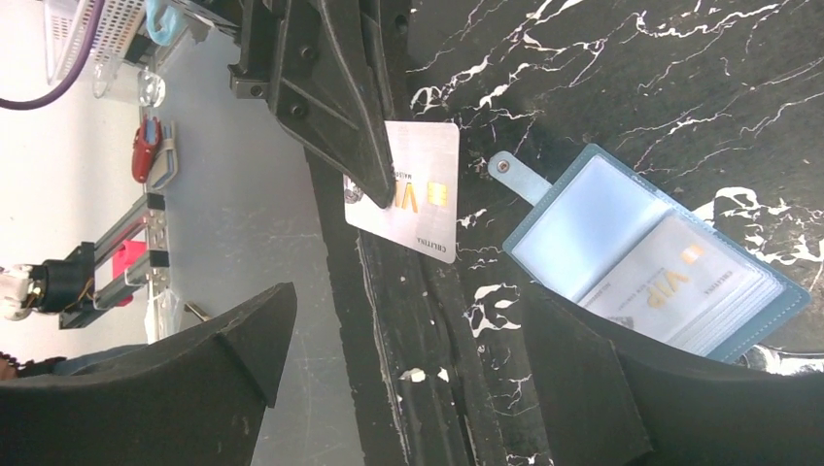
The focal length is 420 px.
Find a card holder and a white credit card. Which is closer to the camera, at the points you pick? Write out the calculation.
Card holder: pixel (604, 222), depth ≈ 29.3 cm
White credit card: pixel (416, 223), depth ≈ 17.8 cm
Depths: 17.8 < 29.3
Closer to the camera: white credit card
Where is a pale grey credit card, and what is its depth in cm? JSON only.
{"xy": [676, 276], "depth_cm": 25.7}
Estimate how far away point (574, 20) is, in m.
0.332
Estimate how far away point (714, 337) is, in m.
0.243
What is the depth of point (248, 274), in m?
0.568
